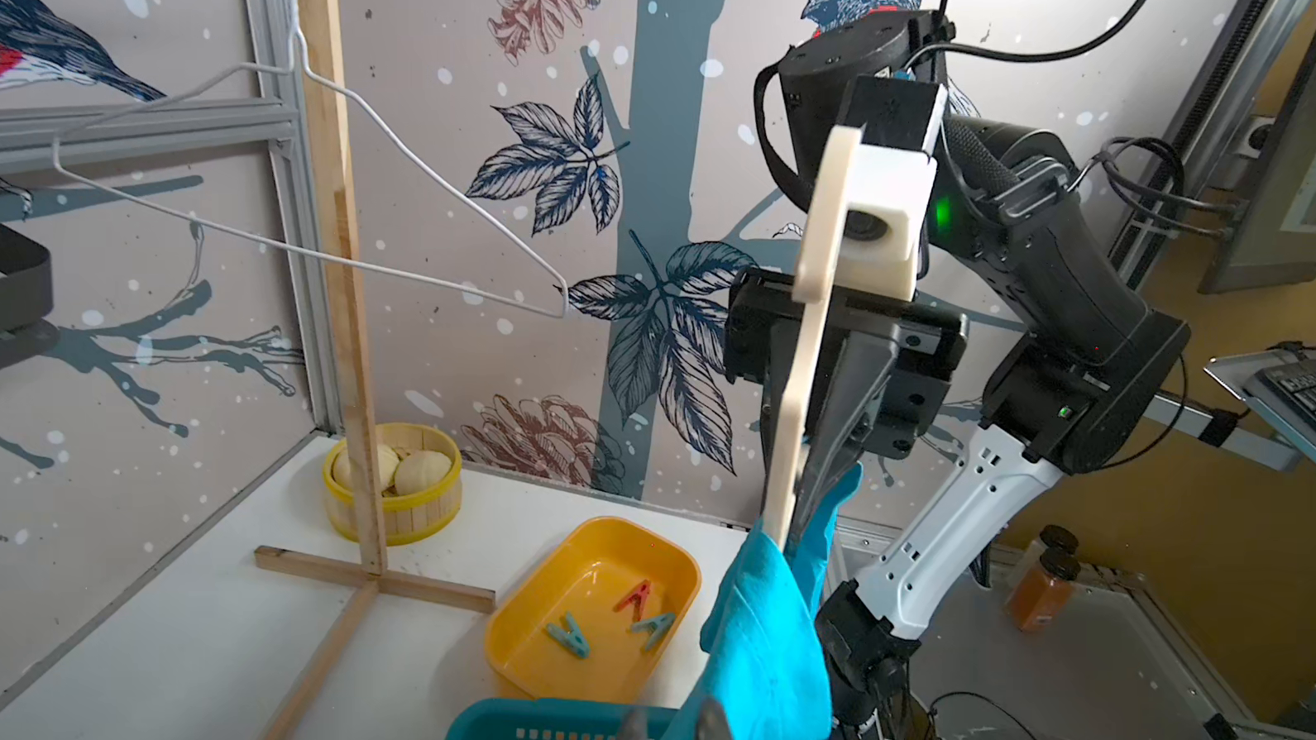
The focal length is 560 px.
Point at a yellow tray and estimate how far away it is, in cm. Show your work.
Pixel: (521, 642)
Endpoints: (523, 580), (659, 663)
Size in the image = sqrt((659 - 523)**2 + (663 - 580)**2) = 159 px
True size ~ 17.5 cm
Depth = focal length * true size / size in the image = 560 * 17.5 / 159 = 61.6 cm
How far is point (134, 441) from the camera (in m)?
0.62
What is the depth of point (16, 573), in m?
0.52
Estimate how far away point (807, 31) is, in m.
0.60
